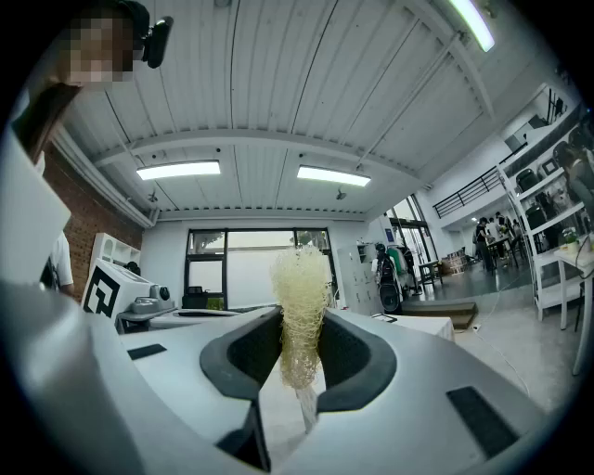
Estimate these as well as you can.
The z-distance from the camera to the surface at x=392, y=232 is 4177 millimetres.
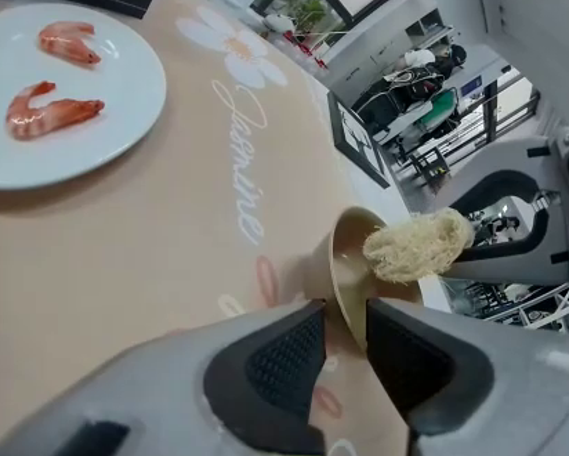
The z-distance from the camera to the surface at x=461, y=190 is 112 millimetres.
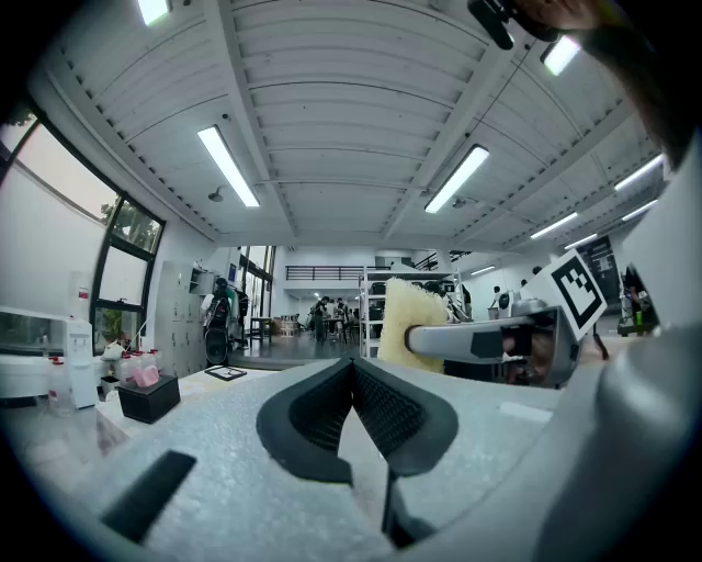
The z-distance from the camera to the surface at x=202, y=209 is 2297 millimetres.
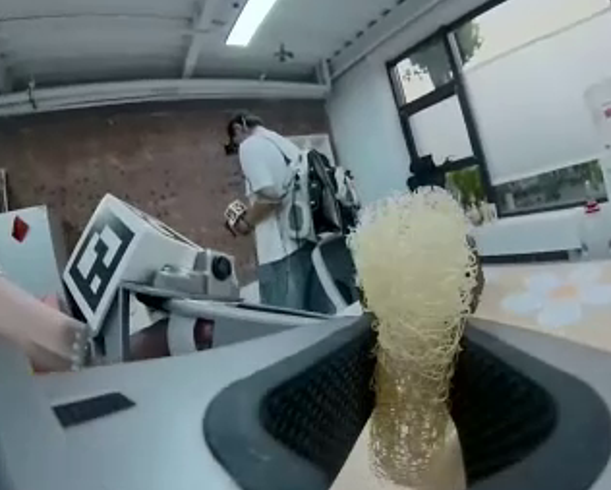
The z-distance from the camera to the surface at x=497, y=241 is 2441 millimetres.
